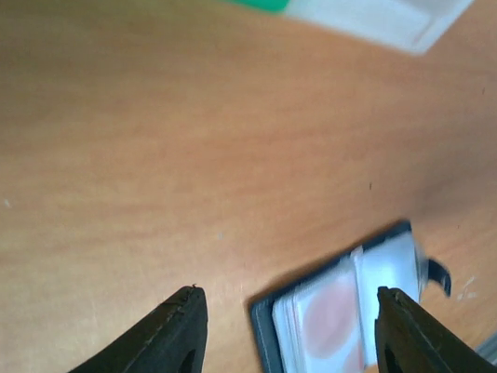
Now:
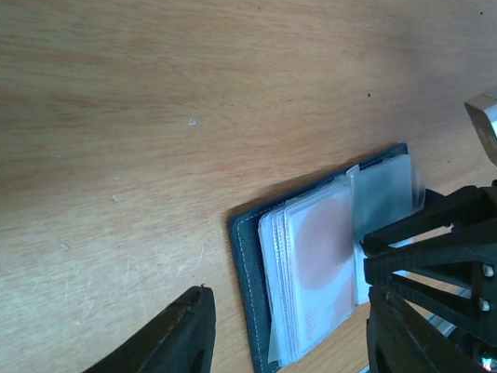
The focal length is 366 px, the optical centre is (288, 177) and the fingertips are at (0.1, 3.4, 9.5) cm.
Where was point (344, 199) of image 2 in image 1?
[349, 279]
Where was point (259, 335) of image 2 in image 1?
out of view
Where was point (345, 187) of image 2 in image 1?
[349, 269]
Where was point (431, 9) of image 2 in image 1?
[429, 101]
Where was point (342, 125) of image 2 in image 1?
[346, 214]
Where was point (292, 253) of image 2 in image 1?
[302, 330]
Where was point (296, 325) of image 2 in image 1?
out of view
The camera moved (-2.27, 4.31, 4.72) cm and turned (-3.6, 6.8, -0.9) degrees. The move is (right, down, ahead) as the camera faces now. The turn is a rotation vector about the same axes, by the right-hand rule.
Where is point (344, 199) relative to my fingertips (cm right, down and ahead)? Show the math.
In image 1: (349, 279)
Lens distortion: small
Without the rotation = (349, 279) rotated by (3.6, -6.8, 0.9) degrees = (303, 254)
Shift in y = 254 - 199 = 55 px
Pixels from centre = 254 - 177 = 77 px
Depth = (focal length * move down - pixels from centre * move ahead) / shift = (366 * 4.31 - 77 * 4.72) / 55 = (1577.46 - 363.44) / 55 = 1214.02 / 55 = 22.1 cm
Right of the camera = (x - centre x) * depth / focal length = (344 - 288) * 22.1 / 366 = 3.4 cm
Down from the camera = (y - centre y) * depth / focal length = (199 - 177) * 22.1 / 366 = 1.3 cm
From the fingertips = (right, down, depth) - fingertips = (3.4, 1.3, 22.1) - (0.1, 3.4, 9.5) = (3.3, -2.1, 12.6) cm
Between the fingers? no
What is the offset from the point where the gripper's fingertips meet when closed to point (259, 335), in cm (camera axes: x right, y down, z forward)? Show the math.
In image 1: out of view, so can't triangulate
Depth by eye ~ 19.4 cm
Right of the camera = (x - centre x) * depth / focal length = (259 - 288) * 19.4 / 366 = -1.5 cm
Down from the camera = (y - centre y) * depth / focal length = (335 - 177) * 19.4 / 366 = 8.4 cm
From the fingertips = (right, down, depth) - fingertips = (-1.5, 8.4, 19.4) - (0.1, 3.4, 9.5) = (-1.6, 5.0, 9.9) cm
Between the fingers? no
